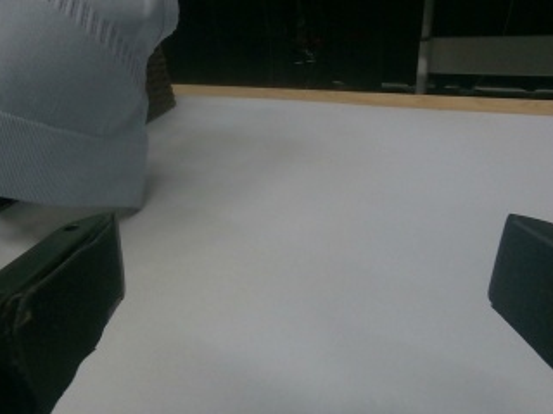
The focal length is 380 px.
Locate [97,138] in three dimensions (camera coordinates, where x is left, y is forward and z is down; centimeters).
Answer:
(13.8, 28.5, -5.3)

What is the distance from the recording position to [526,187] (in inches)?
11.58

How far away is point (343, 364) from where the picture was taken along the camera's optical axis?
0.639 ft

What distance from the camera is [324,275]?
24.6 cm

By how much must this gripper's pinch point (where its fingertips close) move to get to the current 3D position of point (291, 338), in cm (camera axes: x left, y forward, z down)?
(-0.2, 9.7, 6.7)

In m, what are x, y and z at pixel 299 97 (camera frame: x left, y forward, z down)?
(-0.034, 0.553, -0.161)

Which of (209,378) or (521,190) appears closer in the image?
(209,378)

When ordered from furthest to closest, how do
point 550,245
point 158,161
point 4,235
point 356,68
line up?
point 356,68, point 158,161, point 4,235, point 550,245

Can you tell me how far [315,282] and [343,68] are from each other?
1.919 m

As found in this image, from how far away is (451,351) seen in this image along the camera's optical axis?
19.4cm

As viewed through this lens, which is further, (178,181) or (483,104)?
(483,104)

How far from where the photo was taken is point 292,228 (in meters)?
0.289

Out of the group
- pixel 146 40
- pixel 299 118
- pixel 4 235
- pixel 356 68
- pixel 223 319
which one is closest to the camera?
pixel 223 319

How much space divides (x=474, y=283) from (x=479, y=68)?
1674 millimetres

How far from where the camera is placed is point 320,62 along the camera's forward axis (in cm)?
200.4

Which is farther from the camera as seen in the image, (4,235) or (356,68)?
(356,68)

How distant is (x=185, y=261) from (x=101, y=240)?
0.199 meters

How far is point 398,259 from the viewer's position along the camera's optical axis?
0.818 feet

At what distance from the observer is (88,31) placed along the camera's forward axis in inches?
9.80

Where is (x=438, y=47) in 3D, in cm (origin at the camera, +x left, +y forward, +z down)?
(-69.2, 161.9, -68.6)

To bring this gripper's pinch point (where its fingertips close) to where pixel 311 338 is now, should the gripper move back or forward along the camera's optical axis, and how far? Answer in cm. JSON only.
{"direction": "forward", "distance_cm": 9.6}

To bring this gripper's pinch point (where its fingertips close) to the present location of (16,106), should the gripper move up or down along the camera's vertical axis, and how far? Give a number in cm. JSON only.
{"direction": "up", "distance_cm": 7.3}

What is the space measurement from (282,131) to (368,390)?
30.9cm

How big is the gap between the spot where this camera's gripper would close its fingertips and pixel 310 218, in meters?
0.186

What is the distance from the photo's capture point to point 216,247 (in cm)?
28.1

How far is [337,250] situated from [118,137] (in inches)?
7.65

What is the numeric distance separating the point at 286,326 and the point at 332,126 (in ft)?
0.888
